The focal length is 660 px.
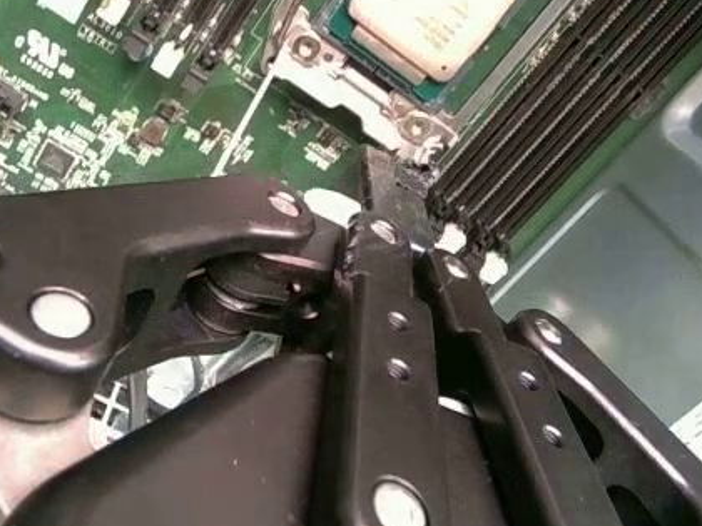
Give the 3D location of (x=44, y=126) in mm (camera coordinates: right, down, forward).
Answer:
(-107, -48, 224)

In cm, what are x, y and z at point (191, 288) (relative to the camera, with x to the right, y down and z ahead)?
(-2.6, 0.4, 10.9)

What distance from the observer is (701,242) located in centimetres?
19.1

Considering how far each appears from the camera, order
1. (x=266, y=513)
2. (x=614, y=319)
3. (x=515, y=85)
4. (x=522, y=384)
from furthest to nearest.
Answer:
(x=515, y=85) > (x=614, y=319) > (x=522, y=384) > (x=266, y=513)

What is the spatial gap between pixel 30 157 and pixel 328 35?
11.5 cm

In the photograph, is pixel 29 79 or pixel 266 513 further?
pixel 29 79

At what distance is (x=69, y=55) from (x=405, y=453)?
7.63 inches

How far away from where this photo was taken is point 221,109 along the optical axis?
0.225 metres

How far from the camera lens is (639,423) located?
10.9 centimetres

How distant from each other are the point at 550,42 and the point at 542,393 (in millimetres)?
159

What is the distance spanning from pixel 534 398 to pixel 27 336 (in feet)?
0.214

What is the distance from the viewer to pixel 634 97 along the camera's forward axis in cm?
22.8

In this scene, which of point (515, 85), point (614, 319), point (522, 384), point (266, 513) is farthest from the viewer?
point (515, 85)

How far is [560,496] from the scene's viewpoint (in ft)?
0.251

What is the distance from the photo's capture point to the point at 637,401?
11.5cm

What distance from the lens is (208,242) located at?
9.6 centimetres

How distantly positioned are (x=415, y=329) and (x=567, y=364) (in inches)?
1.36

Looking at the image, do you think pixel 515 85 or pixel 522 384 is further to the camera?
pixel 515 85

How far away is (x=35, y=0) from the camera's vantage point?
0.665 feet

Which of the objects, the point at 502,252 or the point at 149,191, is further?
the point at 502,252

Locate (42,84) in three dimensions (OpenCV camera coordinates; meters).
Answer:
(-0.104, -0.060, 0.216)

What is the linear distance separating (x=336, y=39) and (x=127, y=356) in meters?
0.144

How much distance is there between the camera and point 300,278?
0.374 feet
